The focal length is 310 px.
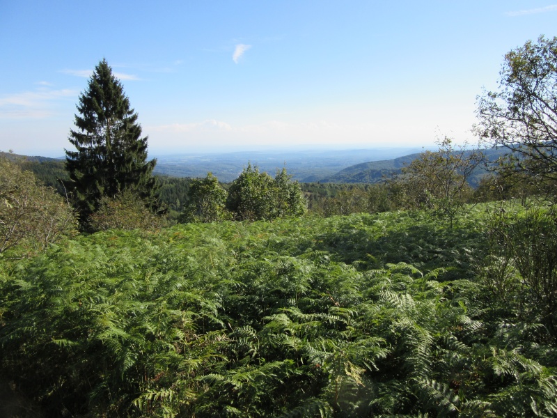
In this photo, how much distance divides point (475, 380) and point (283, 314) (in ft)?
7.57

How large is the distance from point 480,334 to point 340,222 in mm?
8685

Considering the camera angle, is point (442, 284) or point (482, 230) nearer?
point (442, 284)

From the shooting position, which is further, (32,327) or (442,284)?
(442,284)

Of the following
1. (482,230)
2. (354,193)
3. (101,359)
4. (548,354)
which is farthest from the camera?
(354,193)

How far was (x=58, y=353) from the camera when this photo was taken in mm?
4547

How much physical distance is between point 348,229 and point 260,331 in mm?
7142

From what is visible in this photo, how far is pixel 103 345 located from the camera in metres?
4.20

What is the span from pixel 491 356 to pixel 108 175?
34.5 m

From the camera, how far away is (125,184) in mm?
31328

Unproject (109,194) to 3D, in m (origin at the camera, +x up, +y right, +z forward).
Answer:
(1.42, -16.77, 30.70)

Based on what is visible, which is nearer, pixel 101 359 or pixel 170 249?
pixel 101 359

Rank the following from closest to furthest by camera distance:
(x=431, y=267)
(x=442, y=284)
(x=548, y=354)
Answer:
(x=548, y=354), (x=442, y=284), (x=431, y=267)

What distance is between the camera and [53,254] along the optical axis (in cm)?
729

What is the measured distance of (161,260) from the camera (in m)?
6.80

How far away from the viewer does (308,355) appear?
3.70 m

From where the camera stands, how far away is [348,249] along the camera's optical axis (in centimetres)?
877

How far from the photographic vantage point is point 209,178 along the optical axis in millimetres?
28578

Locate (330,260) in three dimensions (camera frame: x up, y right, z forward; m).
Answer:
(-1.21, 1.21, 7.19)

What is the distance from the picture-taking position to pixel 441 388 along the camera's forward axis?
3090 mm

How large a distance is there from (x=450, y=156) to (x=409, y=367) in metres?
19.2

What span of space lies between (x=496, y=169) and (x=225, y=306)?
10922 mm

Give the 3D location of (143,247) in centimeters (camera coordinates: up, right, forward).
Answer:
(-113, -398, 908)
